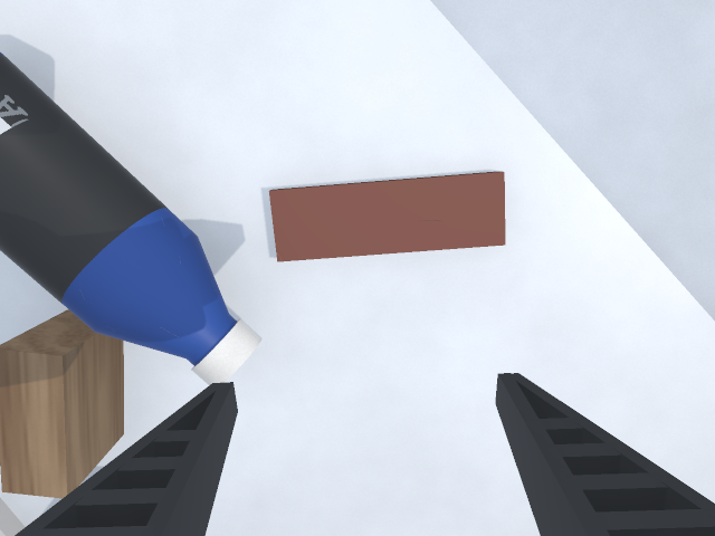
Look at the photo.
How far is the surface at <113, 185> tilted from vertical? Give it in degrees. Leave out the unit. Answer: 23
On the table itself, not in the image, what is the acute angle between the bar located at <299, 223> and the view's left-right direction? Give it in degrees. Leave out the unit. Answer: 5
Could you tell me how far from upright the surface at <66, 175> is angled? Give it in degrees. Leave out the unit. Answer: 45
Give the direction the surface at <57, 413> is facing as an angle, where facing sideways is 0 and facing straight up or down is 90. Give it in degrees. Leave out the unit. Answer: 90
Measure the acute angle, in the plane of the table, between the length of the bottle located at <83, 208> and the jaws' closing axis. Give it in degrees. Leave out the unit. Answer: 47
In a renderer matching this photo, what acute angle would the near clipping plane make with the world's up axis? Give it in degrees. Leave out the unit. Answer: 77
